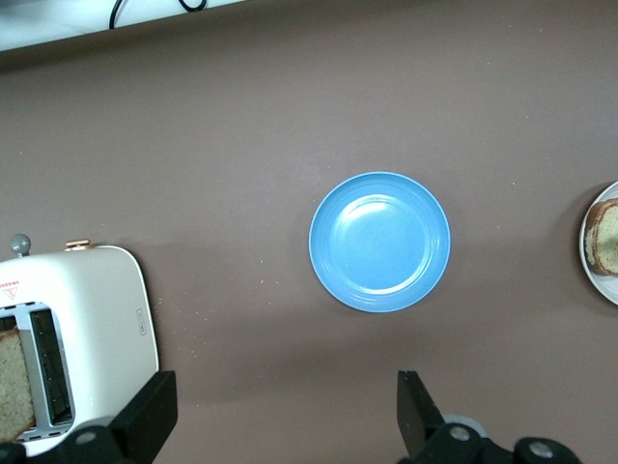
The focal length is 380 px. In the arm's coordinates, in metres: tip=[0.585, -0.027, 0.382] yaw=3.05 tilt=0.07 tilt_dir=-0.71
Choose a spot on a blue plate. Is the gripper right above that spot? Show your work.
Blue plate: pixel (379, 234)
Spot straight below the gripper: (320, 266)
Offset right in the image ≈ 0.084 m
Offset up in the image ≈ 0.045 m
Image right, in the arm's axes = (cos(yaw), sin(yaw)) = (cos(3.05), sin(3.05)) = (-0.996, 0.091)
Image up, in the arm's axes = (-sin(yaw), cos(yaw)) = (-0.091, -0.996)
Move = offset right × image right + offset up × image up = 0.084 × (-0.996, 0.091) + 0.045 × (-0.091, -0.996) = (-0.088, -0.037) m
Goal = tip + move = (0.585, -0.027) + (-0.088, -0.037) = (0.497, -0.064) m
Distance to move = √((-0.088)² + (-0.037)²) = 0.095 m
Lined up (within 0.02 m)? 0.095 ≥ 0.02, so no
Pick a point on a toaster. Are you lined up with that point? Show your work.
Toaster: pixel (75, 302)
Spot straight below the gripper: (320, 266)
Offset right in the image ≈ -0.270 m
Offset up in the image ≈ -0.019 m
Image right, in the arm's axes = (cos(yaw), sin(yaw)) = (cos(3.05), sin(3.05)) = (-0.996, 0.091)
Image up, in the arm's axes = (-sin(yaw), cos(yaw)) = (-0.091, -0.996)
Move = offset right × image right + offset up × image up = -0.270 × (-0.996, 0.091) + (-0.019) × (-0.091, -0.996) = (0.271, -0.006) m
Goal = tip + move = (0.585, -0.027) + (0.271, -0.006) = (0.856, -0.033) m
Distance to move = √(0.271² + (-0.006)²) = 0.271 m
Lined up (within 0.02 m)? 0.271 ≥ 0.02, so no
